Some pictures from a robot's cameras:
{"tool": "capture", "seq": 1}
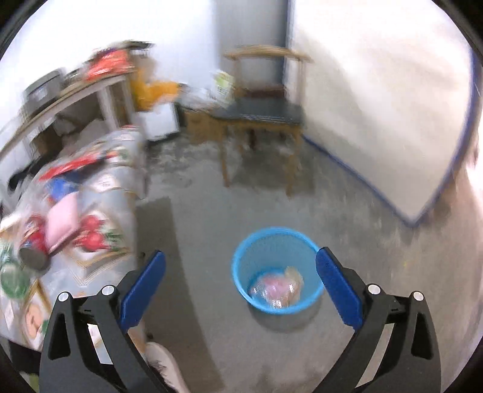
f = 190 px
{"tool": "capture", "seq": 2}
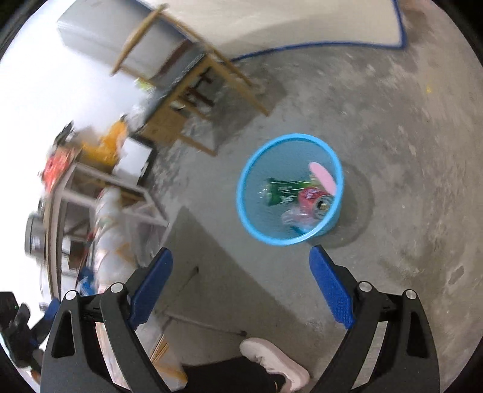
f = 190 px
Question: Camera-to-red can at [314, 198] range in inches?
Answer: 15.1 inches

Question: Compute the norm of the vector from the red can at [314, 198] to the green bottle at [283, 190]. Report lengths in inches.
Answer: 3.9 inches

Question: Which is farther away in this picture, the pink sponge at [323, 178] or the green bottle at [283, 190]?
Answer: The green bottle

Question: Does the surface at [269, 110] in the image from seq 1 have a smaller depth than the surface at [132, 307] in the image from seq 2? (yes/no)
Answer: No

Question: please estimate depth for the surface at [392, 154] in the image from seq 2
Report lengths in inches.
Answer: 15.6 inches

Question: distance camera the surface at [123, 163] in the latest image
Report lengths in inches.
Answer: 55.5 inches

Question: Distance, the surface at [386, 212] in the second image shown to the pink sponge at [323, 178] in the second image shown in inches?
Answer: 8.8 inches

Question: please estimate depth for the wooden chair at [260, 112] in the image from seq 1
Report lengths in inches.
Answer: 29.7 inches

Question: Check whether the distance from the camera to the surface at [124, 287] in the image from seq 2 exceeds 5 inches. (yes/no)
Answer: No

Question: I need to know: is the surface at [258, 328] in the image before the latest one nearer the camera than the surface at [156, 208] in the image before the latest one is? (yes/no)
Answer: Yes

